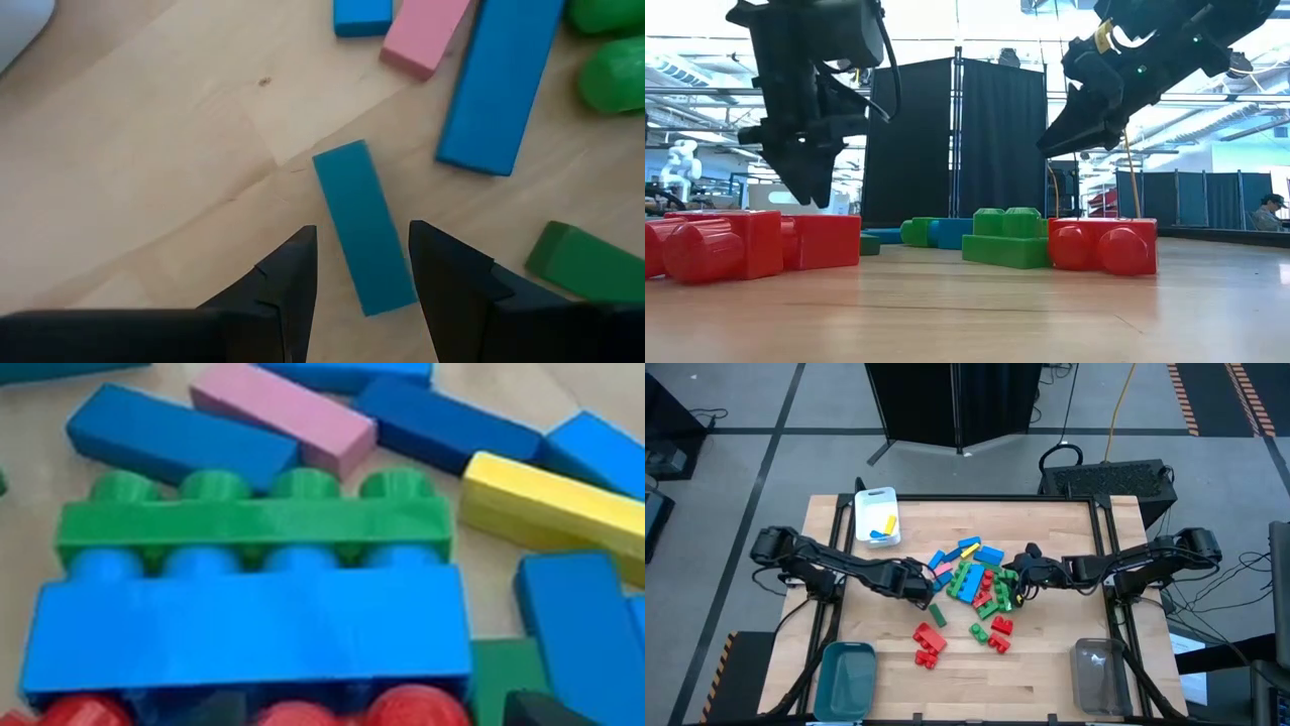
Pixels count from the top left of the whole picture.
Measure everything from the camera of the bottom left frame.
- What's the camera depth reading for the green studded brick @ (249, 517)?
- approx. 9.8 inches
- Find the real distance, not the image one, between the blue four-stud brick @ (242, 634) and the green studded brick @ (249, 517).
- approx. 1.7 inches
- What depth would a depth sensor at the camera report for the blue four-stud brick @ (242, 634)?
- approx. 8.7 inches
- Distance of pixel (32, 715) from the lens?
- approx. 9.5 inches
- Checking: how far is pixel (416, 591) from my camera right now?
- approx. 9.0 inches
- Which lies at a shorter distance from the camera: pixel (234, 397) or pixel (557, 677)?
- pixel (557, 677)
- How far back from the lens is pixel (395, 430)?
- approx. 11.8 inches
